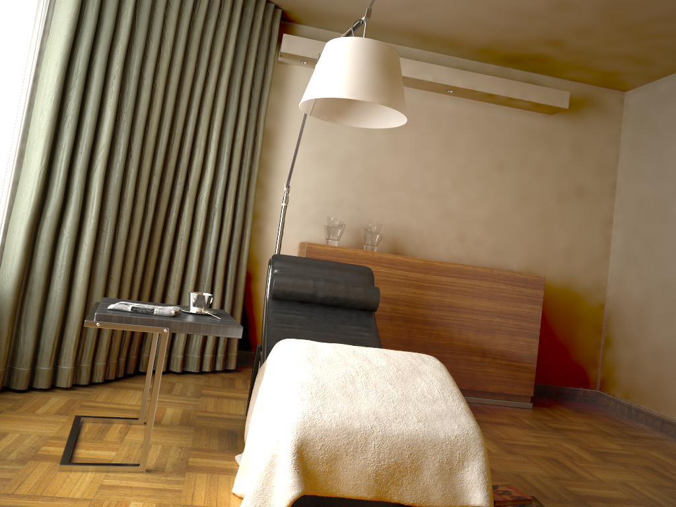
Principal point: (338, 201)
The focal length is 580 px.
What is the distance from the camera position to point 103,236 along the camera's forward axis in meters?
2.99

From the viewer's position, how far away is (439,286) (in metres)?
3.87

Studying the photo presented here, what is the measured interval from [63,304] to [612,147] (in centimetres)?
410

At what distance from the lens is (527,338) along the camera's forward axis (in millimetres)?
3954

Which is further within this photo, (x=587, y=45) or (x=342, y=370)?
(x=587, y=45)

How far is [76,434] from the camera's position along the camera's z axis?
2.25 m

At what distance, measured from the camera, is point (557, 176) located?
4570mm

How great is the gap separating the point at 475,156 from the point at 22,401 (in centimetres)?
332

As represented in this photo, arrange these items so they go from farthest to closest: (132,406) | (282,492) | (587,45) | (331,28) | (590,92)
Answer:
(590,92), (331,28), (587,45), (132,406), (282,492)

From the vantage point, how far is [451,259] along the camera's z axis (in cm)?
436

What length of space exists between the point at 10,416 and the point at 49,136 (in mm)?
1236

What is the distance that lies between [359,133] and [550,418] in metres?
2.31

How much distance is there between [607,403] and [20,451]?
3.95 metres

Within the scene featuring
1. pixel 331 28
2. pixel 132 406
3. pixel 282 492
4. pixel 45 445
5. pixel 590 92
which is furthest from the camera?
pixel 590 92

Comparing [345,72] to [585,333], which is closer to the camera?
[345,72]

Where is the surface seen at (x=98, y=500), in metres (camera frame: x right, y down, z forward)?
(-0.72, 0.90, 1.76)

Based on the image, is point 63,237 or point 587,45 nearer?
point 63,237

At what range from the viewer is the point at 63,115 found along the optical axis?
2.82 metres

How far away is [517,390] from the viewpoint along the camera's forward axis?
3.92 metres

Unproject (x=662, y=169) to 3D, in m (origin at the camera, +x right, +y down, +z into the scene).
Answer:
(2.33, -0.22, 4.18)

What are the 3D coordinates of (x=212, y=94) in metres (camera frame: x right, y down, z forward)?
(-0.77, -0.65, 3.58)

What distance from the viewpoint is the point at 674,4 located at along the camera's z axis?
10.7ft

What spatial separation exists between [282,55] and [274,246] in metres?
1.34
